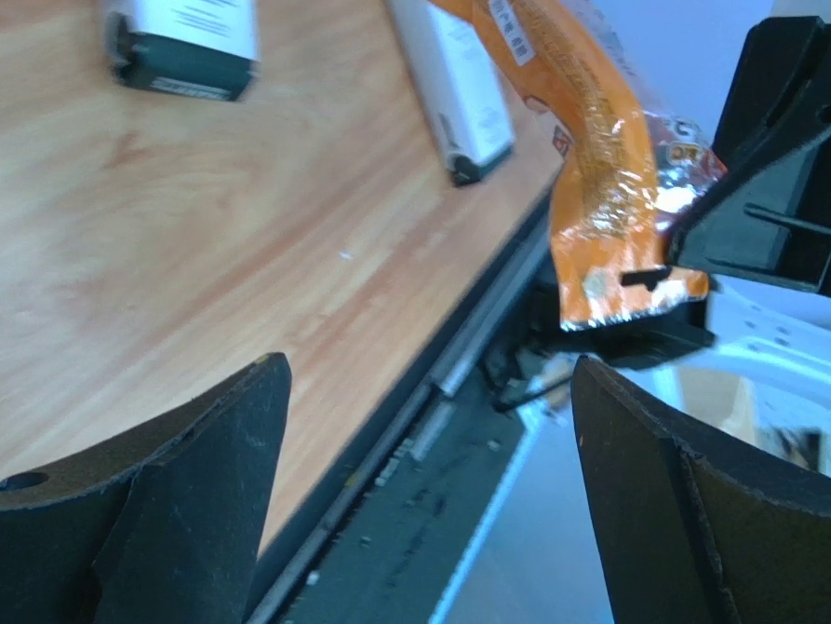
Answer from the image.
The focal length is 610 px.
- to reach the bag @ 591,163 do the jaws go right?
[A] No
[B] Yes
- [B] Yes
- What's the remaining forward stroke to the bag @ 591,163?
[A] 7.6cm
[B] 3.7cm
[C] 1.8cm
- [A] 7.6cm
